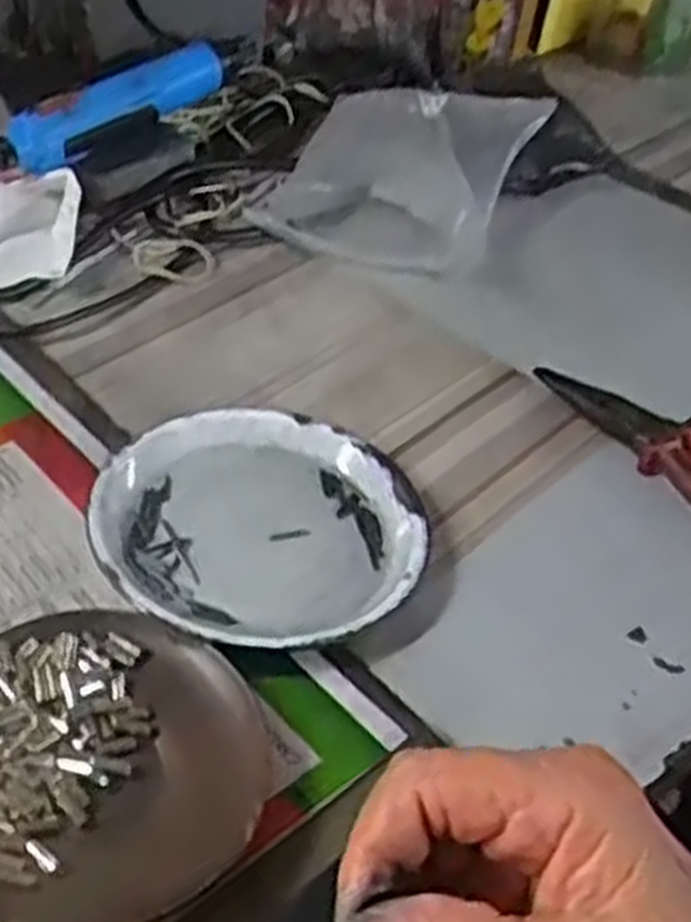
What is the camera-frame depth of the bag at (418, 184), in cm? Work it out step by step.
Edges: (246, 216), (554, 100)
Real span across the view ≈ 19.8 cm
Span in pixels = √((554 − 246)² + (216 − 100)²) = 329 px
Focal length ≈ 1060 px
Distance from the camera = focal length × real span ÷ span in pixels = 1060 × 19.8 ÷ 329 = 63.8 cm
